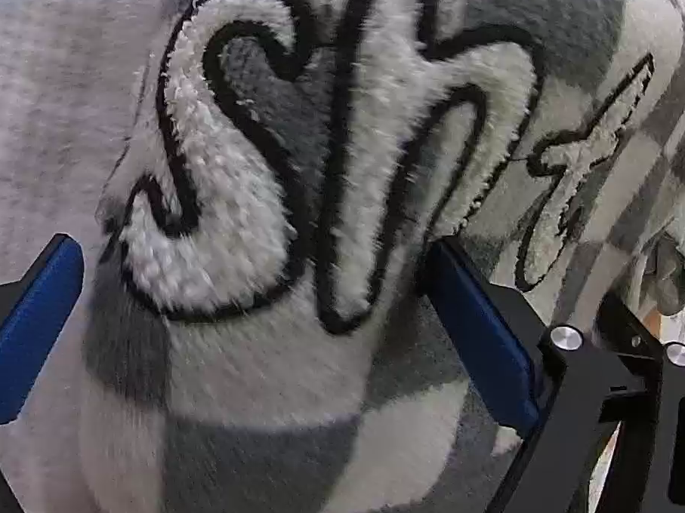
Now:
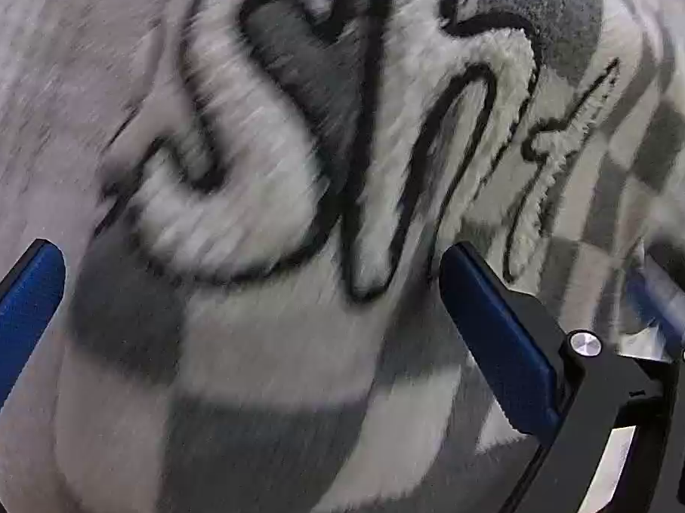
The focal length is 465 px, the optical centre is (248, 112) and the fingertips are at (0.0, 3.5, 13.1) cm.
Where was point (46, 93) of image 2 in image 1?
[64, 118]
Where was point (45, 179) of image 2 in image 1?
[70, 201]
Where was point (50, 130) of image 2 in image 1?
[71, 154]
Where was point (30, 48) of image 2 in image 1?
[45, 76]
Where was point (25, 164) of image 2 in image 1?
[49, 188]
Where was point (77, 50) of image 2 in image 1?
[91, 74]
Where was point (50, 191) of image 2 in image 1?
[75, 212]
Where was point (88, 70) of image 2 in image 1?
[103, 93]
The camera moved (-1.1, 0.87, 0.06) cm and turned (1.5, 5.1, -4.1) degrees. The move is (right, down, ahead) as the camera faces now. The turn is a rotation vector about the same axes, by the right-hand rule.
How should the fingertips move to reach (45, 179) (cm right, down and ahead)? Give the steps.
Match in image 1: (70, 201)
Lens distortion: large, but it mostly cancels out here
Without the rotation = (70, 201) rotated by (-1.5, -5.1, 4.1) degrees = (13, 202)
Shift in x = 13 - 45 = -32 px
Pixels from centre = 13 - 248 = -235 px
Depth = (focal length * move right - pixels from centre * move ahead) / shift = (465 * (-1.1) - (-235) * 0.06) / (-32) = (-511.5 - (-14.1)) / (-32) = -497.4 / (-32) = 15.5 cm
Right of the camera: about -7.4 cm
Down from the camera: about 2.4 cm
Offset = (right, down, depth) - fingertips = (-7.4, 2.4, 15.5) - (0.0, 3.5, 13.1) = (-7.4, -1.1, 2.4) cm
Between the fingers? no
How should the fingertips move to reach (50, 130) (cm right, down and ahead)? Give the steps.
Match in image 1: (71, 154)
Lens distortion: too large to triangulate
Depth: about 16.5 cm
Right of the camera: about -7.5 cm
Down from the camera: about 0.7 cm
Offset = (right, down, depth) - fingertips = (-7.5, 0.7, 16.5) - (0.0, 3.5, 13.1) = (-7.5, -2.8, 3.4) cm
Between the fingers? no
